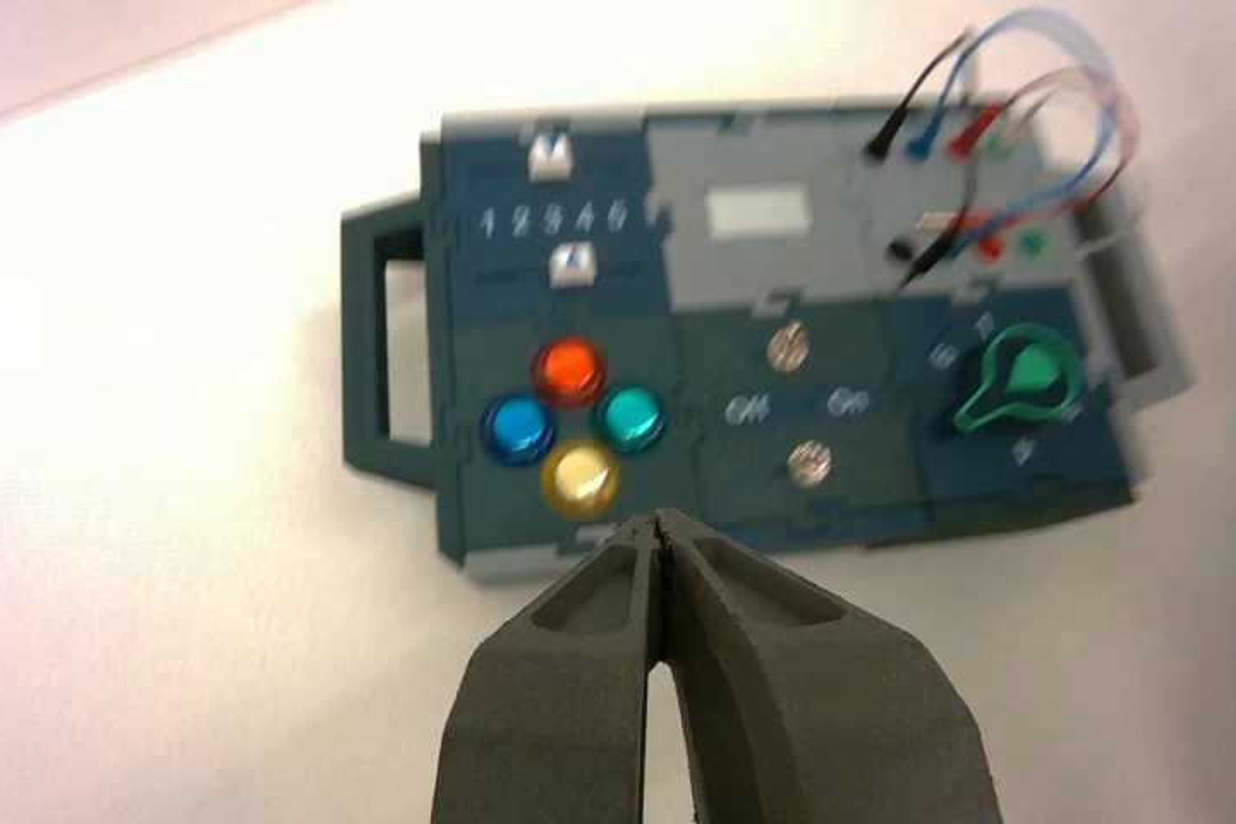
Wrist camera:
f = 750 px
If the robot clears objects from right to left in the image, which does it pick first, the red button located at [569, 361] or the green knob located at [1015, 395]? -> The green knob.
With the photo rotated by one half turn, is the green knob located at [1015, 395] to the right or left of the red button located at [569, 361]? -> Left.
